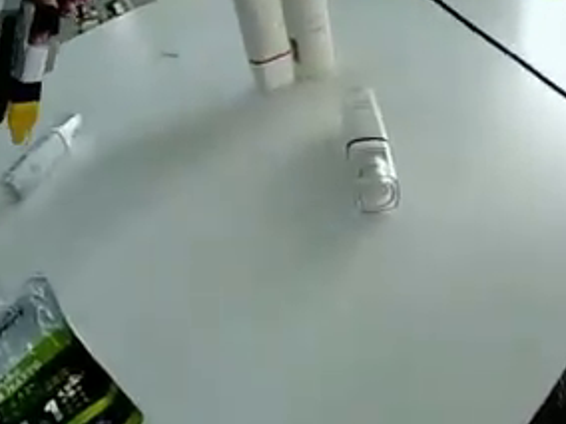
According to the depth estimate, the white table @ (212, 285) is 9in from the camera.
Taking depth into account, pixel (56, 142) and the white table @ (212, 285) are 12in apart.
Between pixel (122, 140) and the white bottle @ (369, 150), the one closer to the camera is the white bottle @ (369, 150).
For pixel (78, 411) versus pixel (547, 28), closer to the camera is pixel (78, 411).
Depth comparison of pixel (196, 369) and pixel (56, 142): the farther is pixel (56, 142).
